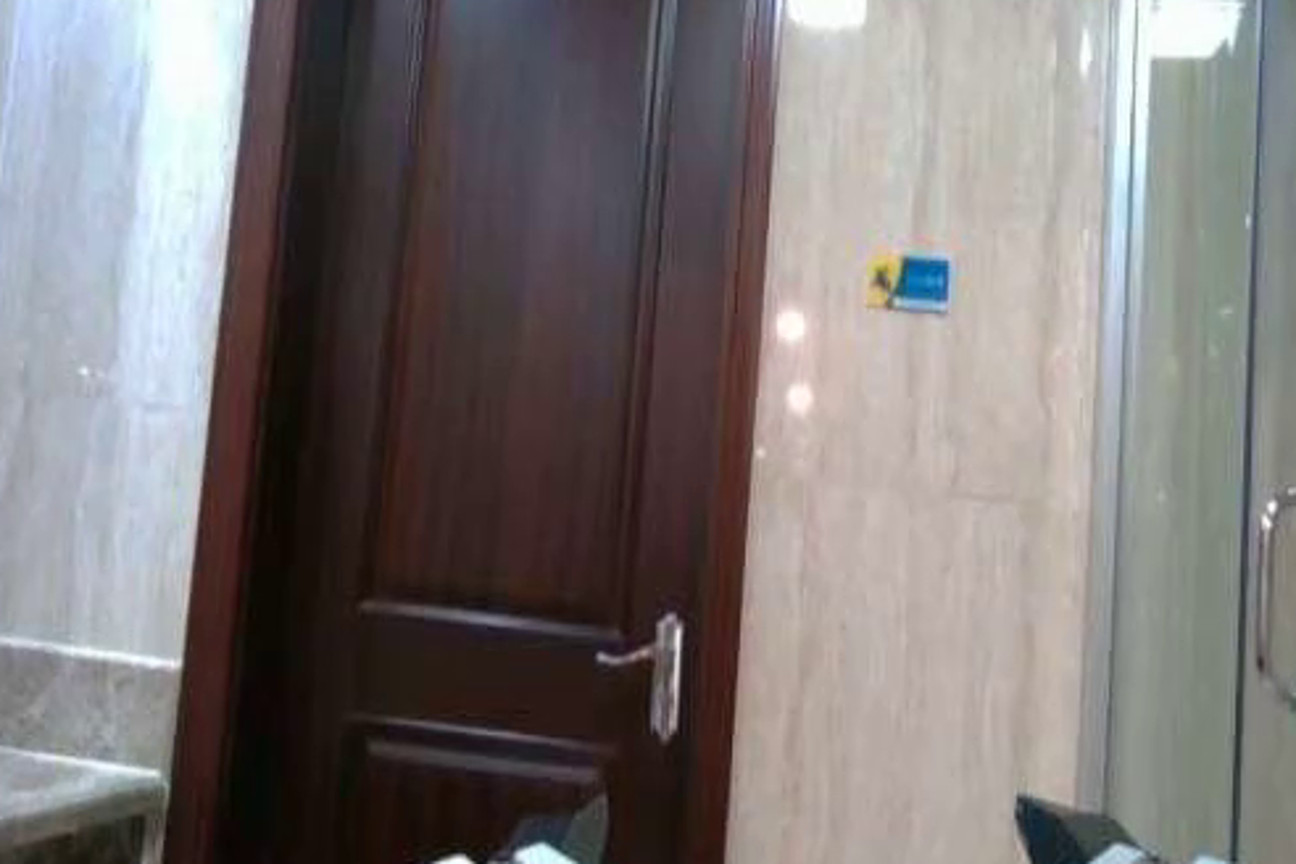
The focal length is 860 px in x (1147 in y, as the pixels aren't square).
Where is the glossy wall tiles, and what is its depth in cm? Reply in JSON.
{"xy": [828, 1], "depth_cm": 127.1}
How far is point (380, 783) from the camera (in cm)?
130.5
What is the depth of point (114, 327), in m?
1.275
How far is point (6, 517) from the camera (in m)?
1.257
